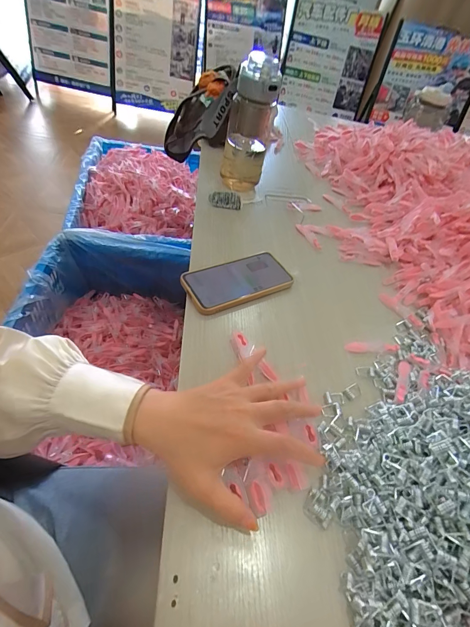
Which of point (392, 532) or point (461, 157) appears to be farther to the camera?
point (461, 157)

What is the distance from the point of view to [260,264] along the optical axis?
0.502 meters

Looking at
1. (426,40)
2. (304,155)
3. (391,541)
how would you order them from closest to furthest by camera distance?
(391,541)
(304,155)
(426,40)

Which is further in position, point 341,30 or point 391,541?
point 341,30

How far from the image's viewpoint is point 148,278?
3.442ft

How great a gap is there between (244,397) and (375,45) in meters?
2.769

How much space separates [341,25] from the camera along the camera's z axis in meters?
2.107

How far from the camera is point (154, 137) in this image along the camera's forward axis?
2.497 meters

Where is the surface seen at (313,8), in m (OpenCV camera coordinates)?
(0.481, -1.867, 2.030)

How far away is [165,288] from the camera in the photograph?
109.1cm

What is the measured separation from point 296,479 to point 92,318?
858 mm

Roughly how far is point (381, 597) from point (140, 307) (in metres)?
0.931

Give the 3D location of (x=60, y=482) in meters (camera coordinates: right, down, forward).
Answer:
(-0.238, 0.231, 0.454)

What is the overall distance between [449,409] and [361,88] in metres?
2.604

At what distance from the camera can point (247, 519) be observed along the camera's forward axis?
0.276 metres

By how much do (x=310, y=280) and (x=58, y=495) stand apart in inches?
18.18

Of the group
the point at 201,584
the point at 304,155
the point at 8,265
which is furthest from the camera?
the point at 8,265

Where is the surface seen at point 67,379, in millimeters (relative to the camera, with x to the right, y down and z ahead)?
(-155, 61, 307)

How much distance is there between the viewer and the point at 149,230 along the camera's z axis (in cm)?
108.4

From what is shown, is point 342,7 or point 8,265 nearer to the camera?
point 8,265

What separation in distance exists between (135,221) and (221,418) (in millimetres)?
935

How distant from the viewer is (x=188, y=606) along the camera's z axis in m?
0.249

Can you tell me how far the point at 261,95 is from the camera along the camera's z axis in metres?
0.542
